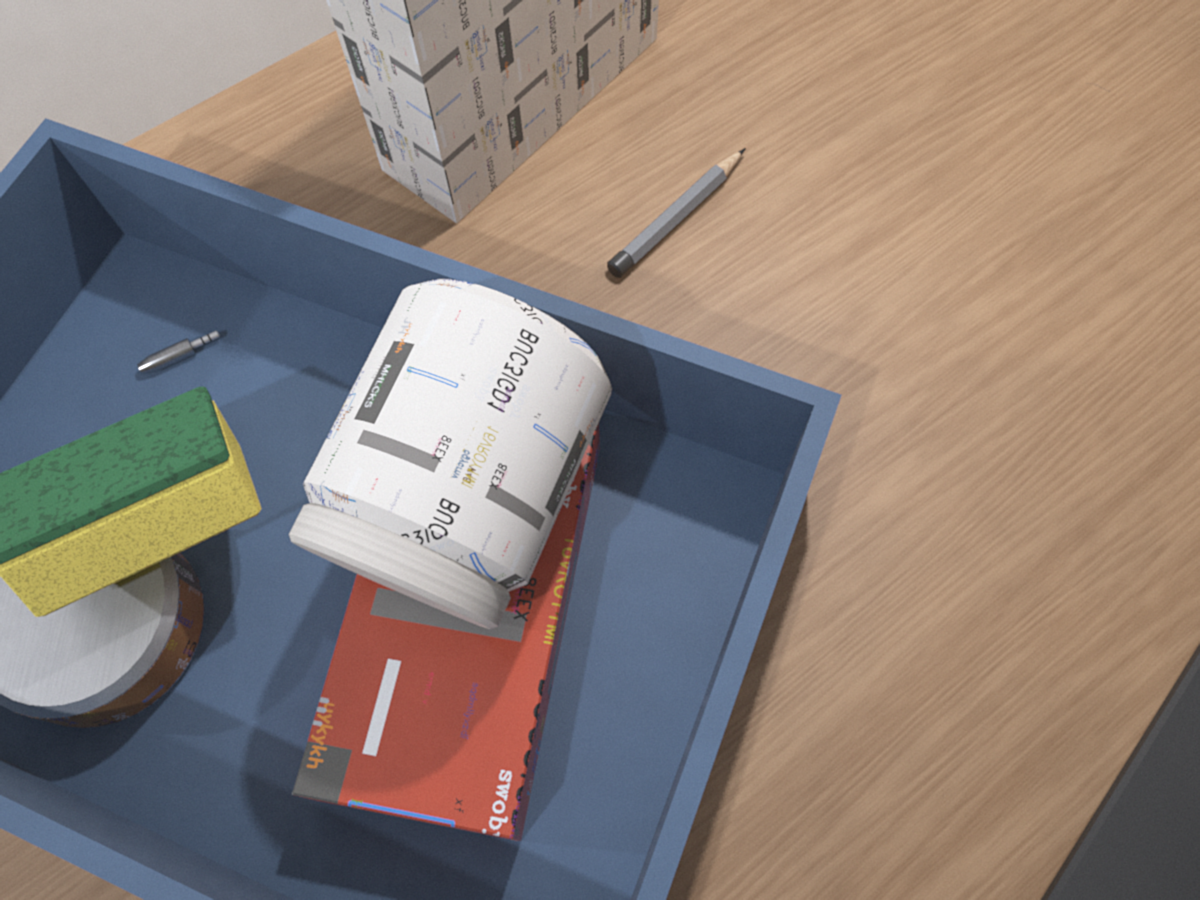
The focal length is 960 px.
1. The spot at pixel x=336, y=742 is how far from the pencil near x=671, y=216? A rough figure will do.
Around 30 centimeters, point to point.
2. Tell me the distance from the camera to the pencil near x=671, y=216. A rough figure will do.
Roughly 49 centimeters.
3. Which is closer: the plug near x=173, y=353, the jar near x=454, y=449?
The nearer one is the jar.
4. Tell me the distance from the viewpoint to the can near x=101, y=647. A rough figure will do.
38 centimeters from the camera.
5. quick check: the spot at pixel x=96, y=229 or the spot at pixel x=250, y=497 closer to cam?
The spot at pixel x=250, y=497 is nearer the lens.
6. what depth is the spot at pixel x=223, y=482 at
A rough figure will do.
36 centimeters from the camera.
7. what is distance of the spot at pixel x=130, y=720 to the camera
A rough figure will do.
The spot at pixel x=130, y=720 sits about 40 centimeters away.
